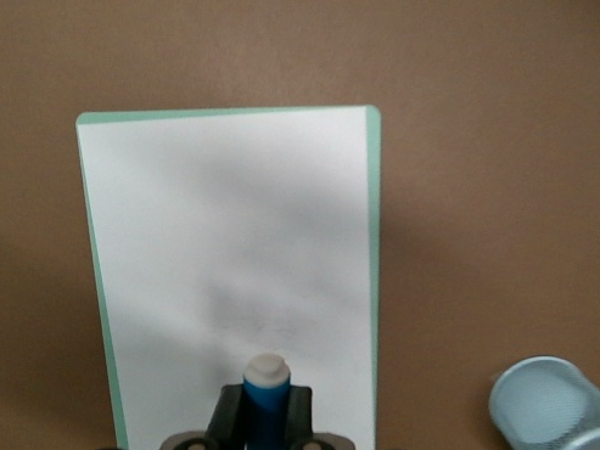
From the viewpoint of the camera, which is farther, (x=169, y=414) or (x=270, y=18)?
(x=169, y=414)

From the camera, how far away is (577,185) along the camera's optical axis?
356mm

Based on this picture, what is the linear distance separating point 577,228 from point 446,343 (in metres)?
0.135

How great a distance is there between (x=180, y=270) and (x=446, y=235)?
20.7 cm

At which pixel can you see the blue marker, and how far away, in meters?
(265,427), 0.146 meters

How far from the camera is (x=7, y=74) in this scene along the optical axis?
34.0cm

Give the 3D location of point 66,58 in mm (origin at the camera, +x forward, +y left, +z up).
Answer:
(338, 166, 118)

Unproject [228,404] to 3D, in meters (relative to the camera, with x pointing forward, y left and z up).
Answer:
(0.142, 0.022, -0.055)

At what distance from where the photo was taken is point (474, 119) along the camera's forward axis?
34.7 centimetres

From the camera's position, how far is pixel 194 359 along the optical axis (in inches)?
14.94

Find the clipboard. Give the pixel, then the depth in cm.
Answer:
[233,266], 36.5 cm

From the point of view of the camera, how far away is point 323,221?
359 millimetres

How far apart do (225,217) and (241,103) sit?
0.084 m

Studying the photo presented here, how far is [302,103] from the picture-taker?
13.55 inches

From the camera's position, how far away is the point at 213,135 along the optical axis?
0.347m

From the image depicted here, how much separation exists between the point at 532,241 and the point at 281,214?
195mm

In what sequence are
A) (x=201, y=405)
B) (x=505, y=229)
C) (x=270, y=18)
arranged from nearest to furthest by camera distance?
(x=270, y=18) → (x=505, y=229) → (x=201, y=405)

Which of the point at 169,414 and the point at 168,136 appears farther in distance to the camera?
the point at 169,414

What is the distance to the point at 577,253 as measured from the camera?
1.198 ft
